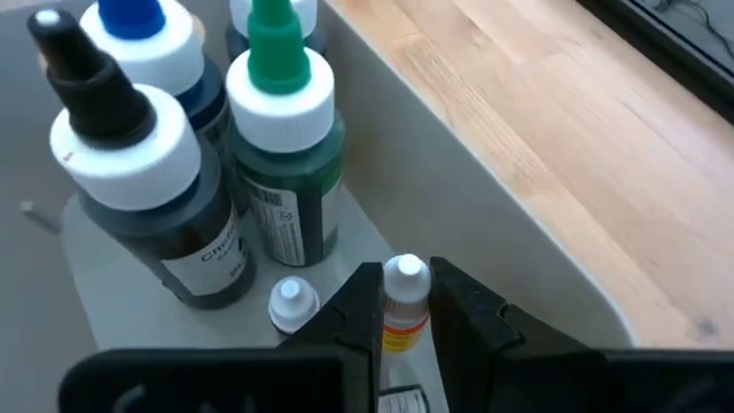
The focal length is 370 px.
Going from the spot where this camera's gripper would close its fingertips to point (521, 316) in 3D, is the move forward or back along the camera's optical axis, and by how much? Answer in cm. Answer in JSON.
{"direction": "back", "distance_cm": 3.9}

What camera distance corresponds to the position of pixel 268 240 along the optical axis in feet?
0.498

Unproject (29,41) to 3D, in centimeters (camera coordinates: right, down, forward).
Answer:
(-11.7, -5.8, 12.8)

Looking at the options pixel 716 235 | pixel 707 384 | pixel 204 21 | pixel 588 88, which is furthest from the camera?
pixel 588 88

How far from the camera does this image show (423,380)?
155 millimetres

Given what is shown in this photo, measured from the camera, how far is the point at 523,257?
0.386ft

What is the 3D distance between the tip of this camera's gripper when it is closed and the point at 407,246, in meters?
0.061

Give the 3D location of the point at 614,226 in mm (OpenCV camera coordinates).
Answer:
(137, 10, 207)

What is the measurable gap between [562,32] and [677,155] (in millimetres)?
128

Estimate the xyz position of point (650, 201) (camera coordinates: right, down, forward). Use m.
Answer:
(0.167, -0.004, 0.219)

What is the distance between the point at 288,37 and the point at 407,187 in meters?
0.082

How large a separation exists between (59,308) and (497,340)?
0.509 ft

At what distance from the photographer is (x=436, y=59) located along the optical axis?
0.261m

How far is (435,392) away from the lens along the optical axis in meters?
0.153

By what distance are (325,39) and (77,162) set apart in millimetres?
91

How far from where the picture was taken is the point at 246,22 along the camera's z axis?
11.3 cm

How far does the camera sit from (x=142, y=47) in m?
0.098

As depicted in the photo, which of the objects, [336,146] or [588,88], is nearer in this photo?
[336,146]

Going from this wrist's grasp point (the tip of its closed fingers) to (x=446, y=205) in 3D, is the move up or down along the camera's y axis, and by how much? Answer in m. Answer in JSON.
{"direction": "up", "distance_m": 0.020}

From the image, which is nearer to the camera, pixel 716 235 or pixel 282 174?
pixel 282 174

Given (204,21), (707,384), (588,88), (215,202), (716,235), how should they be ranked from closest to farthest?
(707,384)
(215,202)
(204,21)
(716,235)
(588,88)

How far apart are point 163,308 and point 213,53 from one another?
0.364ft

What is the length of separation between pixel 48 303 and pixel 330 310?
0.122 m

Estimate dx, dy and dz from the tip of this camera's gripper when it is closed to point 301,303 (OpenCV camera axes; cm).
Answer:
(-3.3, 1.3, 1.3)

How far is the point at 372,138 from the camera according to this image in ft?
0.519

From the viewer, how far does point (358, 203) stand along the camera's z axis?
0.636ft
